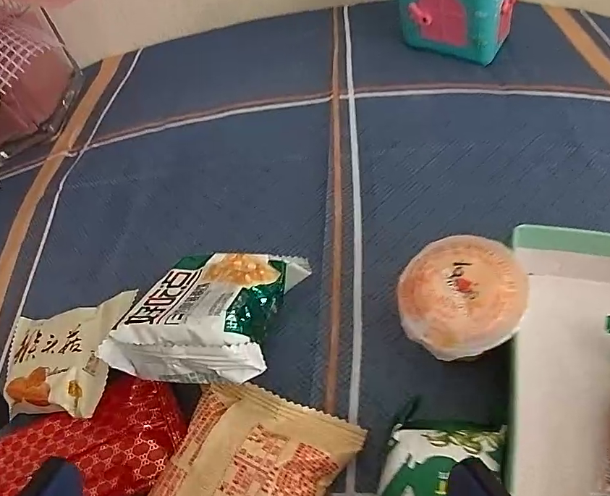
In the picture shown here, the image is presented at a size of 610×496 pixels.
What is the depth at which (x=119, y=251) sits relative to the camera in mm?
237

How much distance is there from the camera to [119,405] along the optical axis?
17.4 cm

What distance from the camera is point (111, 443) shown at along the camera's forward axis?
0.163m

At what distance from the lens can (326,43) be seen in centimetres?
32.9

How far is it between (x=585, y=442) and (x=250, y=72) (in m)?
0.314

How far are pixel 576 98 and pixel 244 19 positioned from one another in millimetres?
296

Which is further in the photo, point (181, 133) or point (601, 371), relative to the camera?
point (181, 133)

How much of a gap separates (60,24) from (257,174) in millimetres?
321

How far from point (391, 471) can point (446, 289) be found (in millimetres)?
65

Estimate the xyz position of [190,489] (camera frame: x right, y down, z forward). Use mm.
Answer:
(-37, 79, 127)

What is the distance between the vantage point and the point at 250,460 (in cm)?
13.1

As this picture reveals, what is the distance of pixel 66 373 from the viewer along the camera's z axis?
0.169 metres

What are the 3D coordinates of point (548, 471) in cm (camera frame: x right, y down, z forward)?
(9.4, 7.7, 13.3)

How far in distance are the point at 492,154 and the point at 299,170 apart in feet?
0.352

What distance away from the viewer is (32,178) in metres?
0.311

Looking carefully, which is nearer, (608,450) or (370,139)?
(608,450)

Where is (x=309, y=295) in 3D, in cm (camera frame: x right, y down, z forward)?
(0.2, 2.1, 19.9)

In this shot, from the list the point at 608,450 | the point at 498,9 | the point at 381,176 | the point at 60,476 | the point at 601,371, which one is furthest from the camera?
the point at 498,9

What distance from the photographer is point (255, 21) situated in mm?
384

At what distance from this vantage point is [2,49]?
23.1cm

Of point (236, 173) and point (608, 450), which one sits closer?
point (608, 450)

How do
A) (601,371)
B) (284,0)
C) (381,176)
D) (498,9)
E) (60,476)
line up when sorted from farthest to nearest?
(284,0) > (498,9) > (381,176) > (601,371) > (60,476)

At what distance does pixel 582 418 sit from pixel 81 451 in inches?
8.38
